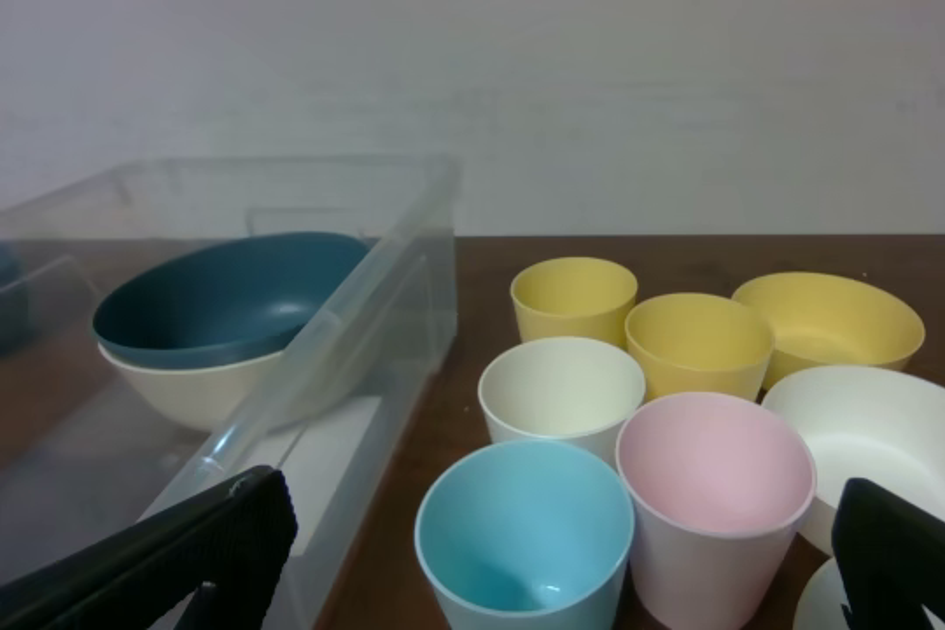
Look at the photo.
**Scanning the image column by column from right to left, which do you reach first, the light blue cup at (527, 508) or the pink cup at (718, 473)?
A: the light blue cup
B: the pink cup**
B

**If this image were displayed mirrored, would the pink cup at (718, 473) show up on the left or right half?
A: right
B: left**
B

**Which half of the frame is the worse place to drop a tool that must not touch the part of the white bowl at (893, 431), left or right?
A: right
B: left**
A

